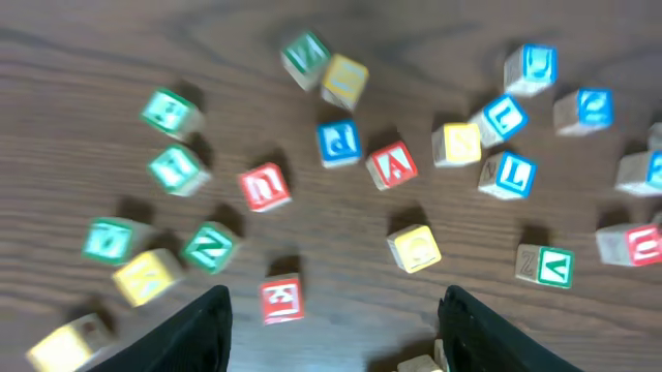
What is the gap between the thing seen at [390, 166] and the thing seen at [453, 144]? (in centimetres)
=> 2.5
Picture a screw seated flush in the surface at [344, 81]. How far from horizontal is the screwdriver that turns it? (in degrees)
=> 88
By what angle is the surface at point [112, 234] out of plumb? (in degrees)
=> 89
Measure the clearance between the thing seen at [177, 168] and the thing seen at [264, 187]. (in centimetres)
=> 2.7
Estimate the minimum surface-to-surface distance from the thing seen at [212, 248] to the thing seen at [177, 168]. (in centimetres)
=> 3.0
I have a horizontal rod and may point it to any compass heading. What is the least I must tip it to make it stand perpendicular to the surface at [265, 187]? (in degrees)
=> 89
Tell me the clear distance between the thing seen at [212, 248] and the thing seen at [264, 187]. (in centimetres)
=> 2.3
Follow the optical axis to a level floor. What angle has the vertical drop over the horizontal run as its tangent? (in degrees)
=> 83
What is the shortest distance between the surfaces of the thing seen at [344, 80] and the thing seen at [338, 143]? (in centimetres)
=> 1.2
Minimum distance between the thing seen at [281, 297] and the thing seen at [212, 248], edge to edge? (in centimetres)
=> 3.0
